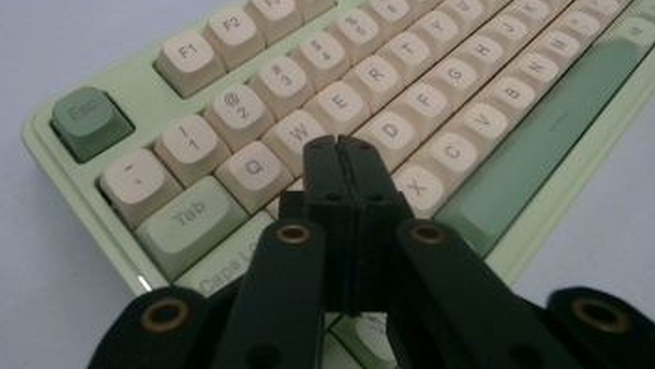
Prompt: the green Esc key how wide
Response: Roughly 1.8 cm.

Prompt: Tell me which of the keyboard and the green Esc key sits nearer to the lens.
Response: The green Esc key.

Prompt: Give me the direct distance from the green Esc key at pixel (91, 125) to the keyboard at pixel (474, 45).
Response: Roughly 13.8 cm.

